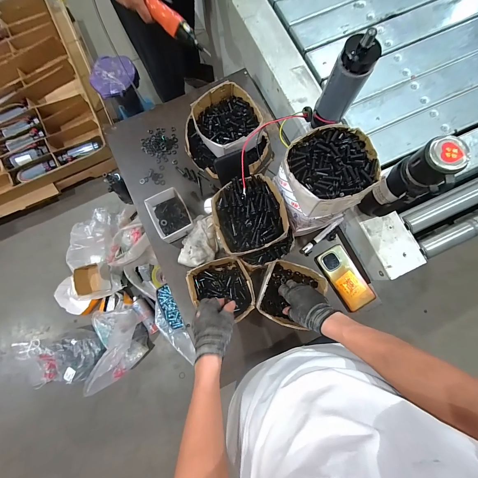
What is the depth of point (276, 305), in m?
0.56
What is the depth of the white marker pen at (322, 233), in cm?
64.5
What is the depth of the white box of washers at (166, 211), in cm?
64.5
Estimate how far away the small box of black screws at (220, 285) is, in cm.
60.0
